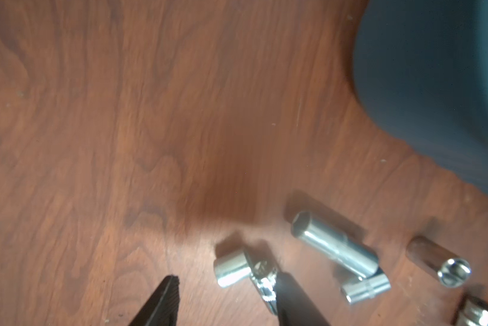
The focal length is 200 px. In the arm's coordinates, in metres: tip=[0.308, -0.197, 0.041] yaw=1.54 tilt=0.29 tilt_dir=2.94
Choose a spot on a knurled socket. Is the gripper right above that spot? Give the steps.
Knurled socket: pixel (263, 281)
Where the gripper would land: (228, 250)
Offset right in the picture ≈ 0.020 m
Offset up in the picture ≈ -0.014 m
Picture right, in the arm's axes = (cos(yaw), sin(yaw)) = (cos(1.54), sin(1.54)) = (0.031, 1.000)
Picture up, in the arm's axes = (-sin(yaw), cos(yaw)) = (-1.000, 0.031)
Move = offset right × picture right + offset up × picture up = 0.020 × (0.031, 1.000) + (-0.014) × (-1.000, 0.031) = (0.015, 0.020) m
New position = tip + move = (0.308, -0.197) + (0.015, 0.020) = (0.323, -0.177) m
Distance to move = √(0.015² + 0.020²) = 0.025 m
Lined up (within 0.02 m)? 0.025 ≥ 0.02, so no
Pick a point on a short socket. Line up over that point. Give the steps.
Short socket: pixel (231, 269)
Where the gripper would land: (228, 250)
Offset right in the picture ≈ 0.001 m
Offset up in the picture ≈ -0.007 m
Picture right, in the arm's axes = (cos(yaw), sin(yaw)) = (cos(1.54), sin(1.54)) = (0.031, 1.000)
Picture up, in the arm's axes = (-sin(yaw), cos(yaw)) = (-1.000, 0.031)
Move = offset right × picture right + offset up × picture up = 0.001 × (0.031, 1.000) + (-0.007) × (-1.000, 0.031) = (0.007, 0.001) m
New position = tip + move = (0.308, -0.197) + (0.007, 0.001) = (0.315, -0.196) m
Distance to move = √(0.007² + 0.001²) = 0.007 m
Lined up already (within 0.02 m)? 0.007 < 0.02, so yes
